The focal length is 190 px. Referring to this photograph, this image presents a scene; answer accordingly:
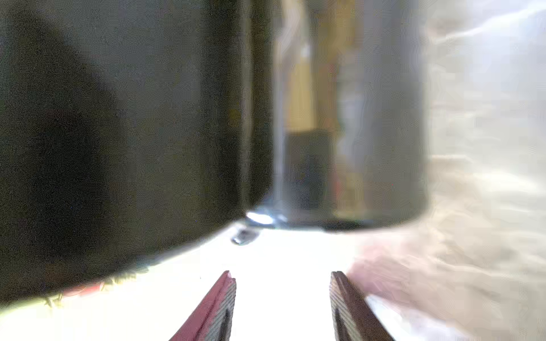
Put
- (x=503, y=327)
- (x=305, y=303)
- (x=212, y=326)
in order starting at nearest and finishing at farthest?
(x=503, y=327), (x=212, y=326), (x=305, y=303)

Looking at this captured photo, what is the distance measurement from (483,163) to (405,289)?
4.6 cm

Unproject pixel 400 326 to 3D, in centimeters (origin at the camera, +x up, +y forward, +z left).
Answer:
(-5.3, 7.0, -4.5)

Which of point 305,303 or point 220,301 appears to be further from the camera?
point 305,303

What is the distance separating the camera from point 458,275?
57 mm

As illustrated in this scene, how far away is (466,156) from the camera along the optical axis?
0.184ft

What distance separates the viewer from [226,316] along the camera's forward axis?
8.6 centimetres

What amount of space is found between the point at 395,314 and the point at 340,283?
2.1 centimetres

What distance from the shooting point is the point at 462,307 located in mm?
56

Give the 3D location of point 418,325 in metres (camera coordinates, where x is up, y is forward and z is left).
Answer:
(-0.049, 0.065, -0.048)

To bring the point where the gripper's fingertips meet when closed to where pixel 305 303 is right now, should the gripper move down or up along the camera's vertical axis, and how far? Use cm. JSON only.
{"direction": "down", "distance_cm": 2.2}

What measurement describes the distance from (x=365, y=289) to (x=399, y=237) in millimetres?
28

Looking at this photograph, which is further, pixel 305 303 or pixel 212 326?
pixel 305 303

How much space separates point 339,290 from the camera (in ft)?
0.266

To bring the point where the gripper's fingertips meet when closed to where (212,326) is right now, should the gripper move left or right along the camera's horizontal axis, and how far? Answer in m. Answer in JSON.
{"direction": "left", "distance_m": 0.025}

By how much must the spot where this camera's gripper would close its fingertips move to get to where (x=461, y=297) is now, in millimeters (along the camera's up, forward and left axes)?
(16, -39, -53)

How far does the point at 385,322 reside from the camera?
7.5cm

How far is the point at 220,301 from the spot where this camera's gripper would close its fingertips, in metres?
0.030

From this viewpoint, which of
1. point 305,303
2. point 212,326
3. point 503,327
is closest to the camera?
point 503,327

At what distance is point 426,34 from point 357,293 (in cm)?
9.2

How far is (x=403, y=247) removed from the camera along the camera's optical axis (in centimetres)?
7.0

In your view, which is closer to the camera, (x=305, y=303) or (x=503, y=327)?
(x=503, y=327)

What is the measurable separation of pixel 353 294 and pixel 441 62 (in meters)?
0.082

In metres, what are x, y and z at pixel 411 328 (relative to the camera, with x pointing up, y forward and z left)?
(-0.051, 0.067, -0.046)

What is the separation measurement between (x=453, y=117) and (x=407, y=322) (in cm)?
6.7

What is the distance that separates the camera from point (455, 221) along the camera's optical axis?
5.7 centimetres

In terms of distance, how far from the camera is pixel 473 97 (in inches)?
2.16
